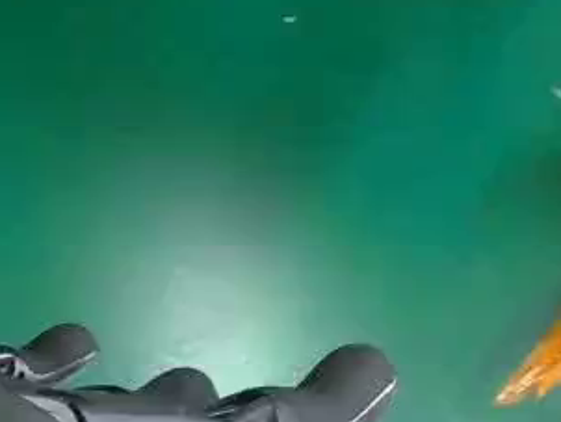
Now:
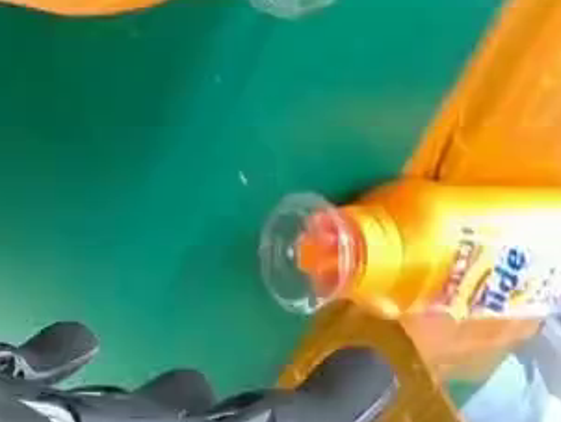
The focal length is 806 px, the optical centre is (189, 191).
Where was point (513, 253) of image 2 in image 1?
out of view
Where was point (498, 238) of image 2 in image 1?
out of view
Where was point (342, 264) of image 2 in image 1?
out of view
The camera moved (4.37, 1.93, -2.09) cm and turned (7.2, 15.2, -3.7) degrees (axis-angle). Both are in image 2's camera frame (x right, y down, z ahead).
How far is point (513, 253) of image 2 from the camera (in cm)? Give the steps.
Same point in image 1: out of view, so can't triangulate
Depth by eye ≈ 50.5 cm
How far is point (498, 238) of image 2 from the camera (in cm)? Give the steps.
Same point in image 1: out of view, so can't triangulate
Depth by eye ≈ 49.8 cm
